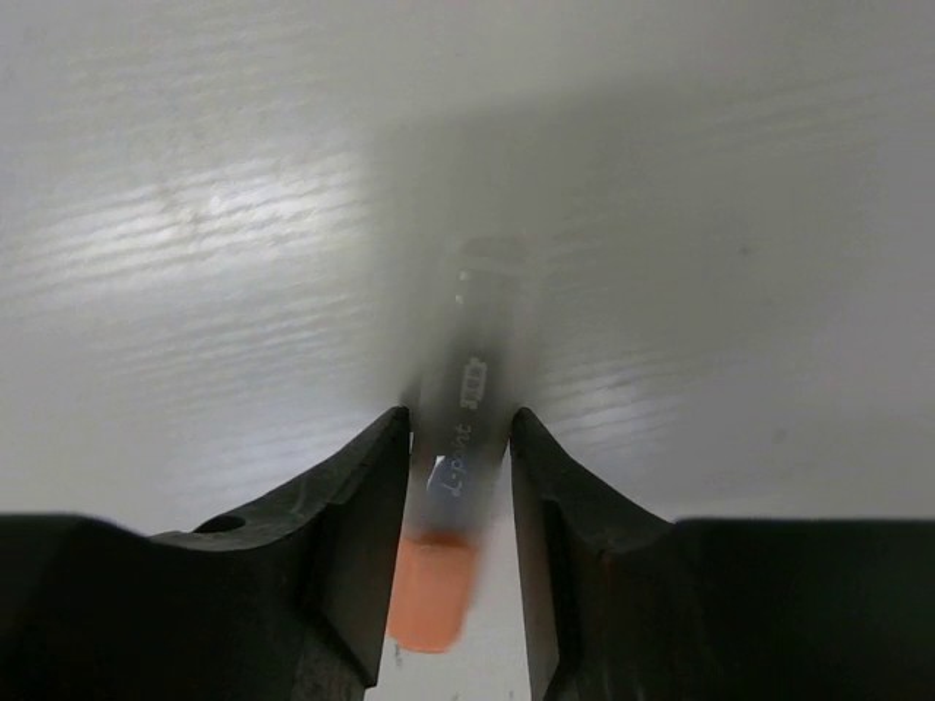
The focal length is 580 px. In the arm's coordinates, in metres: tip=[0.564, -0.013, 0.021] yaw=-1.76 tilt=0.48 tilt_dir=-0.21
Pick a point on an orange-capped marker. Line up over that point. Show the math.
Orange-capped marker: pixel (436, 568)
Where the gripper would land: (457, 420)
Offset right in the image ~ -0.006 m
Offset up in the image ~ -0.042 m
Image right, in the arm's axes = (cos(yaw), sin(yaw)) = (cos(-1.76), sin(-1.76)) = (-0.188, -0.982)
Image up, in the arm's axes = (-sin(yaw), cos(yaw)) = (0.982, -0.188)
Move = offset right * image right + offset up * image up = -0.006 * (-0.188, -0.982) + (-0.042) * (0.982, -0.188) = (-0.040, 0.014) m
New position = tip + move = (0.564, -0.013) + (-0.040, 0.014) = (0.524, 0.001) m
Length of the move = sqrt((-0.040)**2 + 0.014**2) = 0.042 m
Lined up before moving (within 0.02 m)? 0.042 >= 0.02, so no
